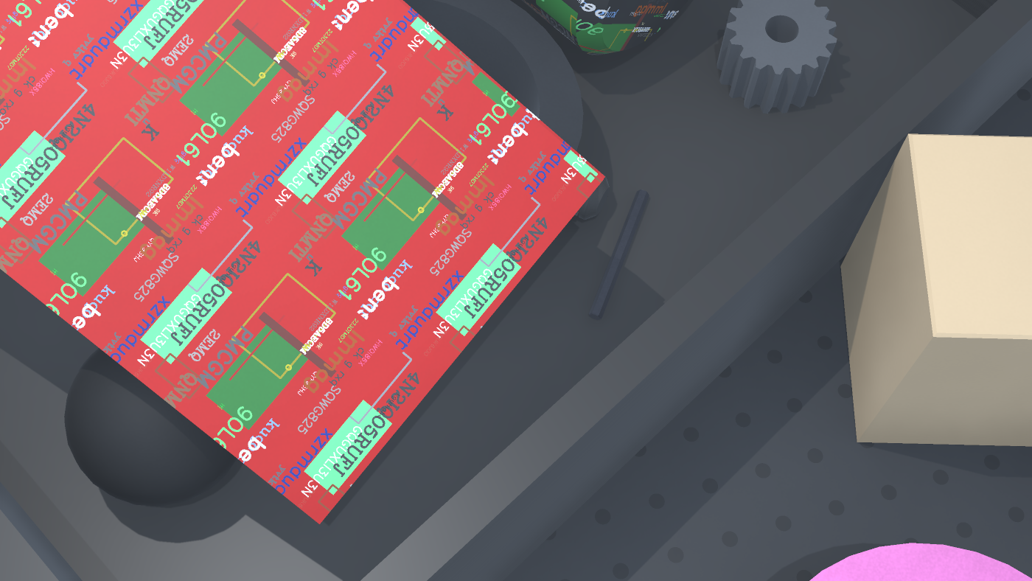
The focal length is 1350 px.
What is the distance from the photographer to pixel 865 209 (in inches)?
16.60

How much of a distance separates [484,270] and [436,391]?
0.233 ft

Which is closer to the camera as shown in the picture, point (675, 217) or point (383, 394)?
point (383, 394)

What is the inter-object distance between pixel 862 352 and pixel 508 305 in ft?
0.371

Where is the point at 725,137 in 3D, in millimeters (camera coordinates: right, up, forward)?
(73, 53, 470)

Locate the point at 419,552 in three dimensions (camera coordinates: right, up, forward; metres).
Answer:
(-0.024, -0.064, 0.332)

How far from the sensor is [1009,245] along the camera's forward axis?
36.1 cm

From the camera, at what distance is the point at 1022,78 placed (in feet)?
1.546

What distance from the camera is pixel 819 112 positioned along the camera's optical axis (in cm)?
47.5

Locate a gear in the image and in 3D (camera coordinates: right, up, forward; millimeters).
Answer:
(775, 51), at (88, 81, 457)

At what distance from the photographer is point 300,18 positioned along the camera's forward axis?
0.362 metres

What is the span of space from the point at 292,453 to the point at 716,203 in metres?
0.177

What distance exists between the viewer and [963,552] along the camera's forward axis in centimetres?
36.1

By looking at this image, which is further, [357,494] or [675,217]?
[675,217]

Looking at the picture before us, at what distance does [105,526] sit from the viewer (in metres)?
0.408

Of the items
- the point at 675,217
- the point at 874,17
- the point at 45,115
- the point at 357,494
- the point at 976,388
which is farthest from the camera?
the point at 874,17

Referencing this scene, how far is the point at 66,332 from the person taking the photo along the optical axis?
1.428 ft

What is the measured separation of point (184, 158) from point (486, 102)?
8.2 centimetres
